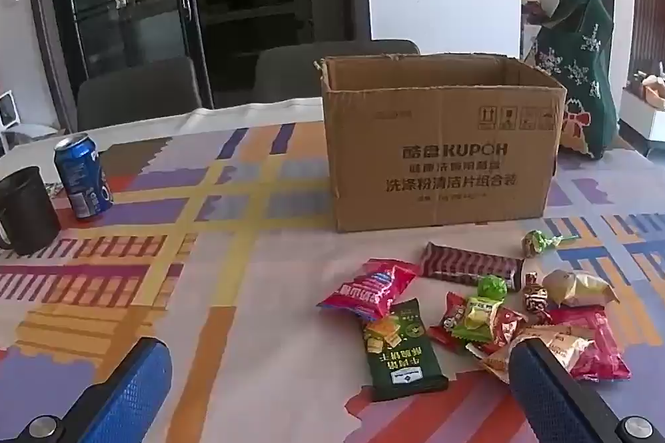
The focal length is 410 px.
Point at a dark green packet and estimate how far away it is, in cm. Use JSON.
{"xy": [402, 351], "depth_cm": 27.6}
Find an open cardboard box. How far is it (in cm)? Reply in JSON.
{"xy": [442, 144], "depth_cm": 35.7}
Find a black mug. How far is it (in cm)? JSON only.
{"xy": [21, 210], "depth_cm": 40.7}
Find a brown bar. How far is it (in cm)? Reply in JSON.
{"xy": [470, 268], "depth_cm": 34.5}
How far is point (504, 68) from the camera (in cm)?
44.9
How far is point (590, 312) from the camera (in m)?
0.276
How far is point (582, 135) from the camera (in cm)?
49.2
